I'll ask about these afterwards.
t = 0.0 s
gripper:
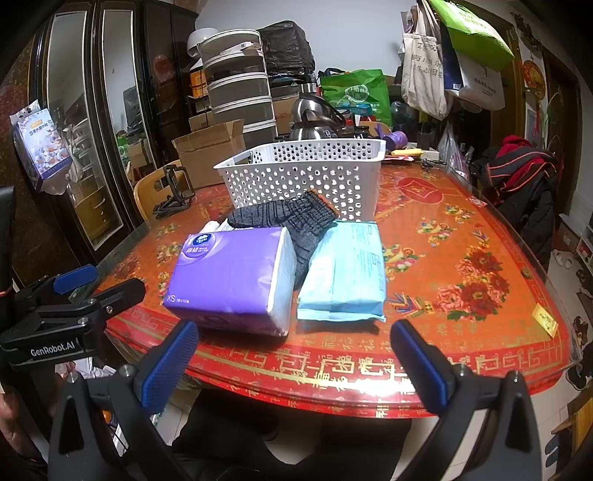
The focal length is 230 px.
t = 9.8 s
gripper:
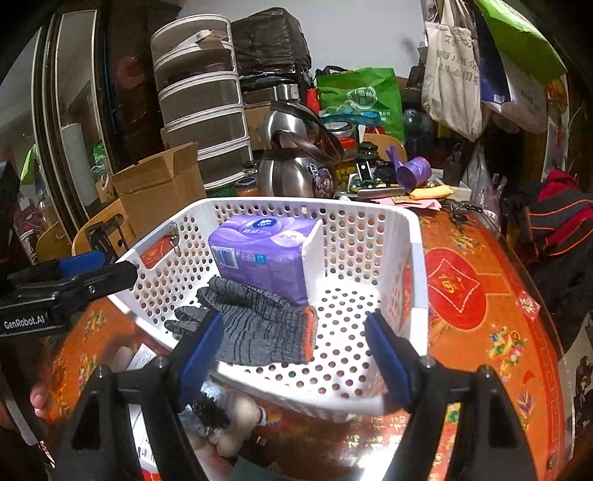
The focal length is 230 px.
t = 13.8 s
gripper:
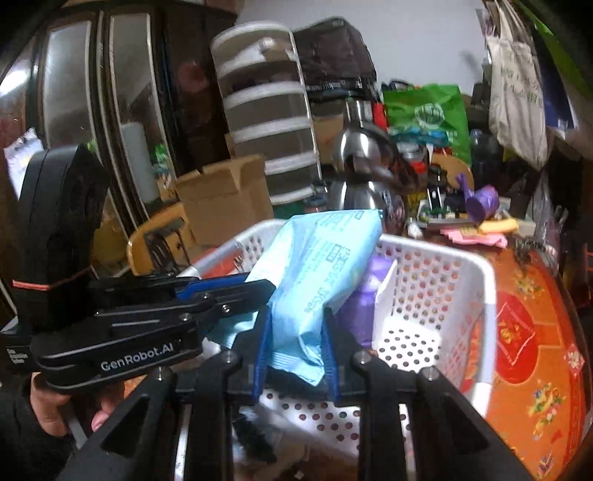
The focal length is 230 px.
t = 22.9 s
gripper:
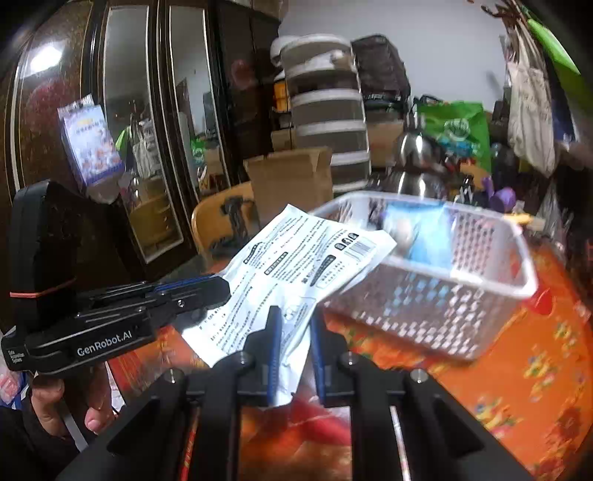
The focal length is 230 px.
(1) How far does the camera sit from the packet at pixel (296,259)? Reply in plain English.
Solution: The camera depth at the packet at pixel (296,259) is 15.0 cm.
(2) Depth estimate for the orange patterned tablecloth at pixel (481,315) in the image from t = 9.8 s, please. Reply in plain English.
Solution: The estimated depth of the orange patterned tablecloth at pixel (481,315) in the image from t = 9.8 s from the camera is 22.5 cm.
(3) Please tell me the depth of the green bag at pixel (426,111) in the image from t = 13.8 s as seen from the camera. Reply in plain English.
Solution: The green bag at pixel (426,111) in the image from t = 13.8 s is at a depth of 69.1 cm.
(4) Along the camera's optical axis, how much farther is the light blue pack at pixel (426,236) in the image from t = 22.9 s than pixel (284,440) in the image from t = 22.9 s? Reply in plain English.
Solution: The depth of the light blue pack at pixel (426,236) in the image from t = 22.9 s minus the depth of pixel (284,440) in the image from t = 22.9 s comes out to 8.0 cm.
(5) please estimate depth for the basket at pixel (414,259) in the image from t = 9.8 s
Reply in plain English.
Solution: From where the picture was taken, the basket at pixel (414,259) in the image from t = 9.8 s is about 15.6 cm away.
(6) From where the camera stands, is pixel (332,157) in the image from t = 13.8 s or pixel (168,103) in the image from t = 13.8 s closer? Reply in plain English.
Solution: In the comparison between pixel (332,157) in the image from t = 13.8 s and pixel (168,103) in the image from t = 13.8 s, the closer to the camera is pixel (332,157) in the image from t = 13.8 s.
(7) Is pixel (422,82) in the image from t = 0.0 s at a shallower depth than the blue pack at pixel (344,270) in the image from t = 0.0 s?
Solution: no
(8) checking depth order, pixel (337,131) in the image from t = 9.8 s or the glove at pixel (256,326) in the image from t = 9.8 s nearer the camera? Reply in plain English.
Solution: Of pixel (337,131) in the image from t = 9.8 s and the glove at pixel (256,326) in the image from t = 9.8 s, the lower depth value goes to the glove at pixel (256,326) in the image from t = 9.8 s.
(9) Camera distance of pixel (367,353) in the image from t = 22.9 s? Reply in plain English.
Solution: The range from the camera to pixel (367,353) in the image from t = 22.9 s is 25.1 cm.
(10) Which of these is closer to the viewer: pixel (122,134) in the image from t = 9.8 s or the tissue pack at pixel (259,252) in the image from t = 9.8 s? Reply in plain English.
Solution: Of pixel (122,134) in the image from t = 9.8 s and the tissue pack at pixel (259,252) in the image from t = 9.8 s, the one in front from the camera's view is the tissue pack at pixel (259,252) in the image from t = 9.8 s.
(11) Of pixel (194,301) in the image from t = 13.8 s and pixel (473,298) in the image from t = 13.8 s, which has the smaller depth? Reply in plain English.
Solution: Between pixel (194,301) in the image from t = 13.8 s and pixel (473,298) in the image from t = 13.8 s, the lens is nearest to pixel (194,301) in the image from t = 13.8 s.
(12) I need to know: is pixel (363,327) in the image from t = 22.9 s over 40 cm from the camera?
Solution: no
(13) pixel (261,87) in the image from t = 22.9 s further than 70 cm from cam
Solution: yes
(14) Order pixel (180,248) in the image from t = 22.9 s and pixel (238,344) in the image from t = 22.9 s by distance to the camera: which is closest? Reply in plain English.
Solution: Of pixel (180,248) in the image from t = 22.9 s and pixel (238,344) in the image from t = 22.9 s, the one in front from the camera's view is pixel (238,344) in the image from t = 22.9 s.
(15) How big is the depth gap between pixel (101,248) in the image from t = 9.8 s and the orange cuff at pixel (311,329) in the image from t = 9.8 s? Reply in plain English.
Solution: The depth of pixel (101,248) in the image from t = 9.8 s minus the depth of the orange cuff at pixel (311,329) in the image from t = 9.8 s comes out to 11.4 cm.
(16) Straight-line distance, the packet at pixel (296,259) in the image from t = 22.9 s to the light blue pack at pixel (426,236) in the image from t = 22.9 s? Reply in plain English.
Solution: The distance separating the packet at pixel (296,259) in the image from t = 22.9 s and the light blue pack at pixel (426,236) in the image from t = 22.9 s is roughly 19.4 cm.
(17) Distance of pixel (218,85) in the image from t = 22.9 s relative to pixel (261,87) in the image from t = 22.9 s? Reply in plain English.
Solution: In the real scene, pixel (261,87) in the image from t = 22.9 s and pixel (218,85) in the image from t = 22.9 s are separated by 37.4 cm, point to point.
